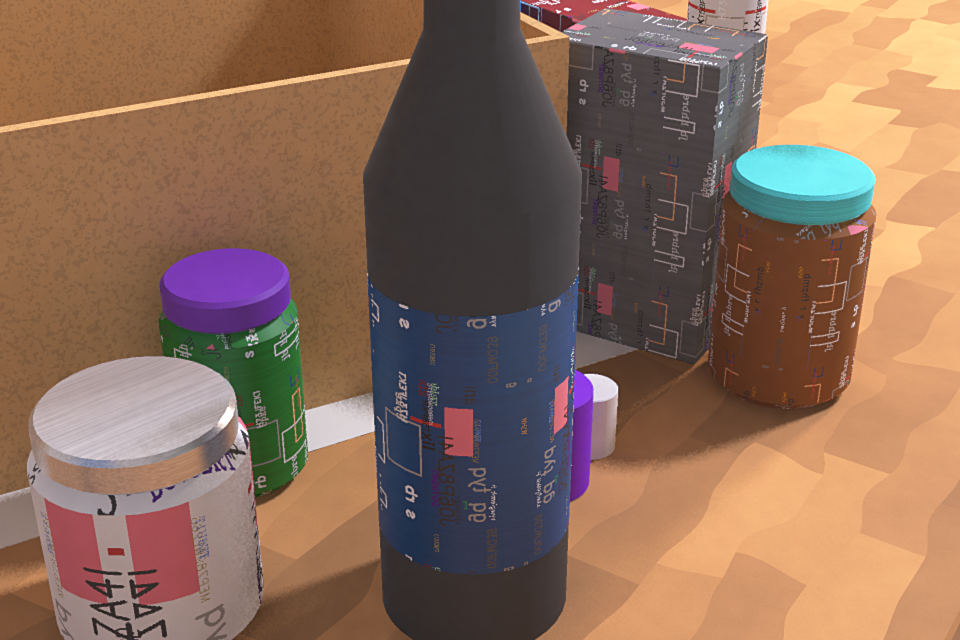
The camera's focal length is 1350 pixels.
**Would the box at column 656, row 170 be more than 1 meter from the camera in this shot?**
no

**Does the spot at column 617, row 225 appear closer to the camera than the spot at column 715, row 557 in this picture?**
no

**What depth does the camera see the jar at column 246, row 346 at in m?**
0.569

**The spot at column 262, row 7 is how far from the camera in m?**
0.885

